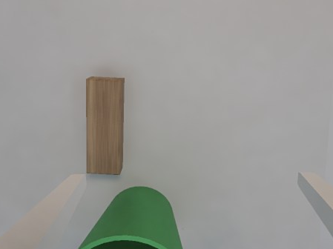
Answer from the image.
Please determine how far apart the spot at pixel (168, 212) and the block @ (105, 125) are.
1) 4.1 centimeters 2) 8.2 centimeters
2)
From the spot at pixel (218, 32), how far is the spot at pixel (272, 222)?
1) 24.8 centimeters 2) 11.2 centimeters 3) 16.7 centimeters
3)
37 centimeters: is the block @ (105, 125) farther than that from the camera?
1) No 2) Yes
1)
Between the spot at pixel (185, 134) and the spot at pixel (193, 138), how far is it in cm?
0.7 centimeters.
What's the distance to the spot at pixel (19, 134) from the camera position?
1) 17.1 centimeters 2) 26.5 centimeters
2)
